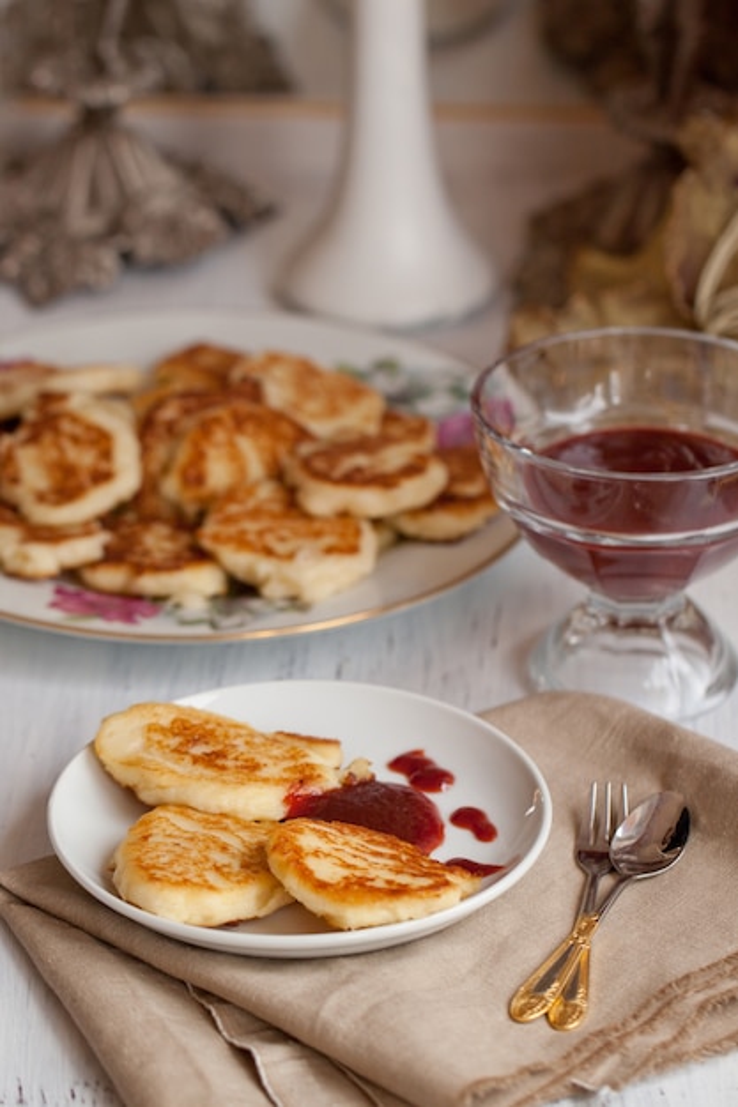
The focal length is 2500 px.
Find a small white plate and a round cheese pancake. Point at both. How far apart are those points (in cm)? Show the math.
Small white plate: pixel (360, 734), depth ≈ 96.3 cm
Round cheese pancake: pixel (213, 761), depth ≈ 90.8 cm
Difference in the image plane ≈ 5.3 cm
Depth difference = 96.3 − 90.8 = 5.5 cm
Distance = √(difference in the image plane² + depth difference²) = √(5.3² + 5.5²) = 7.6 cm
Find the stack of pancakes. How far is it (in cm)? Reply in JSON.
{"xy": [250, 826], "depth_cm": 88.3}
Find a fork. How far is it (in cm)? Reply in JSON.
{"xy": [577, 973], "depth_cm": 84.8}
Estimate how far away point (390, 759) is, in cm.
94.8
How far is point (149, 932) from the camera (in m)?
0.863
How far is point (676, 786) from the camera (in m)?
0.942
